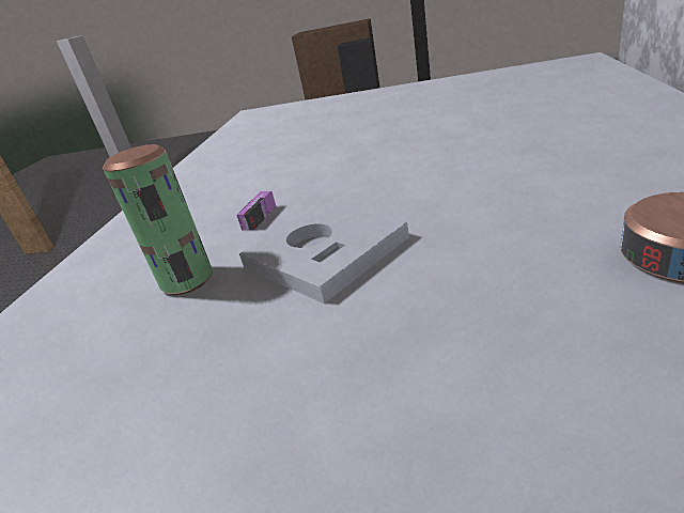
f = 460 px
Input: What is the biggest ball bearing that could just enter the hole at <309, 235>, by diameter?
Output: 47 mm
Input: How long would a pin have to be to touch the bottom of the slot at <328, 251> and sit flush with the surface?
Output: 6 mm
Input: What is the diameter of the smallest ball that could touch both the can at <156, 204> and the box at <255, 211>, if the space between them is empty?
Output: 76 mm
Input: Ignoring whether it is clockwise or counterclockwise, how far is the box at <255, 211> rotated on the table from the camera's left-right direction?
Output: 72 degrees
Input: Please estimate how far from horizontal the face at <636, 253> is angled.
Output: 90 degrees
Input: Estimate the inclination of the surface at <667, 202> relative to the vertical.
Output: 90 degrees
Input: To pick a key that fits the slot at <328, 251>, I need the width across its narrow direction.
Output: 13 mm
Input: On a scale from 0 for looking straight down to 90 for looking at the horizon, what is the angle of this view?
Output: 60 degrees
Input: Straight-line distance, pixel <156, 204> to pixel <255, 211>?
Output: 155 mm
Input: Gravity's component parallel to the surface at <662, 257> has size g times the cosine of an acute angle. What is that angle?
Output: 0 degrees
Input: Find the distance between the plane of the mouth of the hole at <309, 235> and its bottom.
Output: 15 mm
